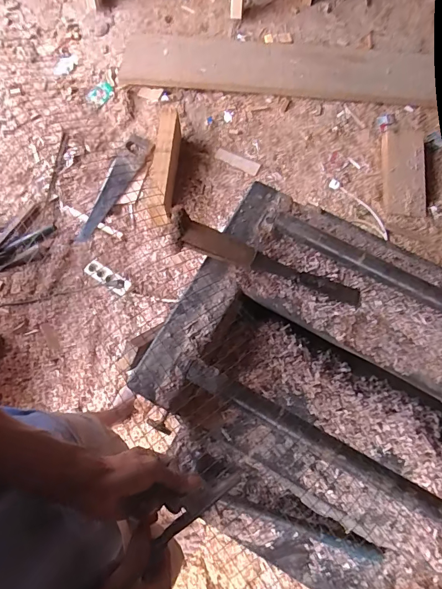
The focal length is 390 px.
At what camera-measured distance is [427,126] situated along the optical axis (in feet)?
5.572

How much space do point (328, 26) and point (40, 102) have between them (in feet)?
4.613

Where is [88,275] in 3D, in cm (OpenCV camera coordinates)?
(-50.0, -7.2, 145.0)

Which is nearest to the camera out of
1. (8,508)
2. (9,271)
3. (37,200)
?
(8,508)

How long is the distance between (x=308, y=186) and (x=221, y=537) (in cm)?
130.1

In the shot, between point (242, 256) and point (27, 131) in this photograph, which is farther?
point (27, 131)

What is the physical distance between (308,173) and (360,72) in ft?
1.850

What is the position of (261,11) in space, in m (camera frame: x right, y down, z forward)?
(0.197, -1.385, 1.924)

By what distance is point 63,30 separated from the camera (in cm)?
193.3

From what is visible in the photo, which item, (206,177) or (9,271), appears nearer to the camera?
(9,271)

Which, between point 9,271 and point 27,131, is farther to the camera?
point 27,131

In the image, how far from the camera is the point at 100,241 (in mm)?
1517

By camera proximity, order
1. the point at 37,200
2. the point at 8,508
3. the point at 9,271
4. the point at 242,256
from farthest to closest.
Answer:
the point at 37,200 → the point at 9,271 → the point at 242,256 → the point at 8,508

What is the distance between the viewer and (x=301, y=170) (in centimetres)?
163.0

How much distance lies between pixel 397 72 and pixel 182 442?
187.6 centimetres

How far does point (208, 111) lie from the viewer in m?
1.775

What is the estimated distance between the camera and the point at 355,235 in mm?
639

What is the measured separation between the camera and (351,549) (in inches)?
24.62

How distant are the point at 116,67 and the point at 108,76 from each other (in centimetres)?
5.3

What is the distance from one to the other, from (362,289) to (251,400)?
254 millimetres

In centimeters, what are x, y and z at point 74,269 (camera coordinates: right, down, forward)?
(-55.8, -9.6, 146.6)

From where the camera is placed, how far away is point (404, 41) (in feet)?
6.096

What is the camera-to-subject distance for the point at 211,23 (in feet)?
6.297
